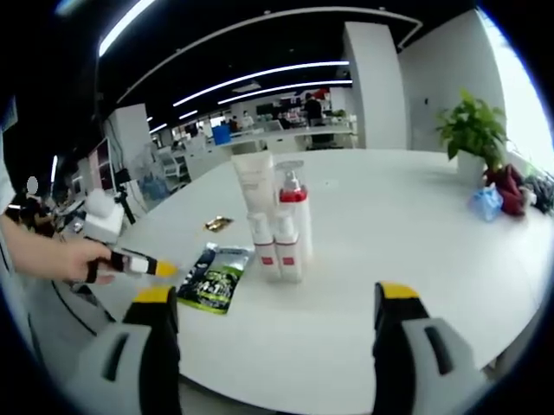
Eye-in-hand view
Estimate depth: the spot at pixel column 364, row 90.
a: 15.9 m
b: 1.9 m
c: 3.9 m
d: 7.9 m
b: 1.9 m
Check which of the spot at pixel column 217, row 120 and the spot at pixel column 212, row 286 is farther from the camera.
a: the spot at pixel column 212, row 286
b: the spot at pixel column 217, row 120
b: the spot at pixel column 217, row 120
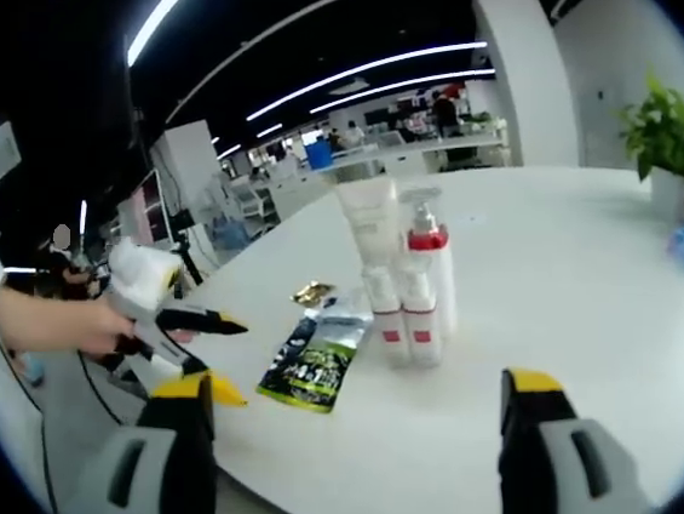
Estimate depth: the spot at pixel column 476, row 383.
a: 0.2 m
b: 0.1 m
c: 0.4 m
a: 0.2 m
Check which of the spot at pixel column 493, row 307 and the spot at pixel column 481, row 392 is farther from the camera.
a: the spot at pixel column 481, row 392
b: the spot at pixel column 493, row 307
b: the spot at pixel column 493, row 307
